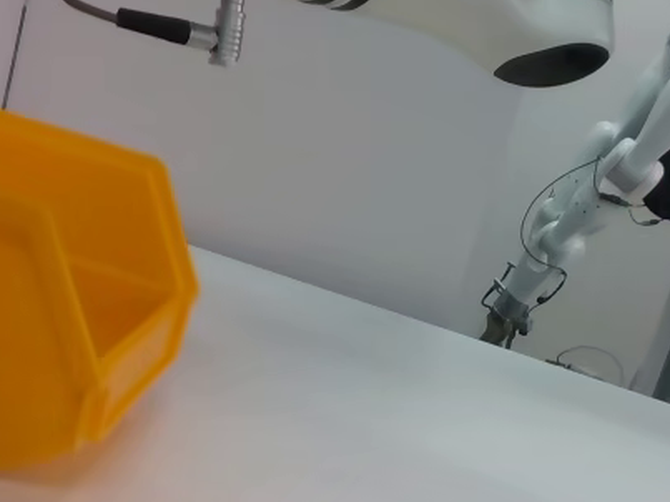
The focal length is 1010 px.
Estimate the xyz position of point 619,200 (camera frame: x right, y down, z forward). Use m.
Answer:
(0.515, -0.092, 1.826)

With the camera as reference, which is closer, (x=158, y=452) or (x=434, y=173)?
(x=158, y=452)

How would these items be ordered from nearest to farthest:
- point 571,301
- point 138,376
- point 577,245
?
1. point 138,376
2. point 577,245
3. point 571,301

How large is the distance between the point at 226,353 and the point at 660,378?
5.256 feet

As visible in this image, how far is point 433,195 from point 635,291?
163.6 centimetres

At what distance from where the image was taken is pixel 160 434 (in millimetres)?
491

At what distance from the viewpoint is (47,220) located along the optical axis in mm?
371

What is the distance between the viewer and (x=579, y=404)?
70.0cm

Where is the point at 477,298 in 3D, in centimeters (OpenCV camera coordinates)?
(32.7, 10.9, 231.1)

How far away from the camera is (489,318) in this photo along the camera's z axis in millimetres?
2040

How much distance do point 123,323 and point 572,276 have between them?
1.947 m

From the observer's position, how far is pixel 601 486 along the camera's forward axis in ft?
1.898

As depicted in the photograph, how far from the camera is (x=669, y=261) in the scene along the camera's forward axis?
7.483 ft

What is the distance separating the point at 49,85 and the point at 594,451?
1.675 feet

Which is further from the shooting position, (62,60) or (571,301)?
(571,301)

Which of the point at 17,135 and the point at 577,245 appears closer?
the point at 17,135

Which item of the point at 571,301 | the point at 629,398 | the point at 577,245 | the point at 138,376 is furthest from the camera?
the point at 571,301

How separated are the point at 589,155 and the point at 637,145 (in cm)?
20.9

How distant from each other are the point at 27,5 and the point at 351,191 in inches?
11.70

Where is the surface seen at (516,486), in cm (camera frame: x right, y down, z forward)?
(9.7, 12.6, 54.5)

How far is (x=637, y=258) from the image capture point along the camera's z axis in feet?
7.563

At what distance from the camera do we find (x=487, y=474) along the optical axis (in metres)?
0.549

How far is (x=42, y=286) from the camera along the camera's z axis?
1.248 ft
